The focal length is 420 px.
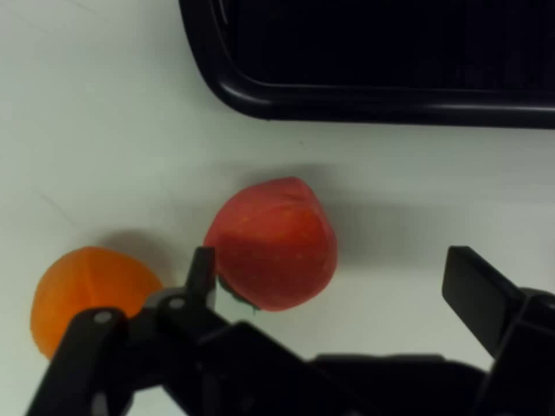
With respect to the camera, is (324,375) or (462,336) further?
(462,336)

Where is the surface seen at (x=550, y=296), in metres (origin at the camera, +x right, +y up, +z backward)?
(0.075, -0.024, -0.123)

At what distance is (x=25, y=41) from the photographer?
0.683 feet

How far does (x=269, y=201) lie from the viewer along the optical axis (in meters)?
0.163

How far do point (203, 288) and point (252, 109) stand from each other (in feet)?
0.283

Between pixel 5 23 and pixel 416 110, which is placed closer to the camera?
pixel 416 110

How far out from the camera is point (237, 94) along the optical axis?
7.03 inches

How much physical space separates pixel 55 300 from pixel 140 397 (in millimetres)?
72

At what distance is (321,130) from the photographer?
208mm

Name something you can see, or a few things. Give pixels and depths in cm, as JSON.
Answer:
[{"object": "orange fruit", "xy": [96, 289], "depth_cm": 16.9}, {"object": "strawberry", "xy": [277, 242], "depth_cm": 15.9}]

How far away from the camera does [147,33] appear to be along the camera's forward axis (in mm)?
208

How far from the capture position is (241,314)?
206mm

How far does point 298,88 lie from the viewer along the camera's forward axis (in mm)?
178

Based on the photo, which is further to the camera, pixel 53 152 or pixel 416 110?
pixel 53 152

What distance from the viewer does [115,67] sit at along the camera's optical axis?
0.683 ft

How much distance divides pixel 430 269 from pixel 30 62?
223 mm

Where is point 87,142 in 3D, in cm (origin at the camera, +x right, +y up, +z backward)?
(-9.6, 3.3, -20.7)

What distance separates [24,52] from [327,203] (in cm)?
17.1
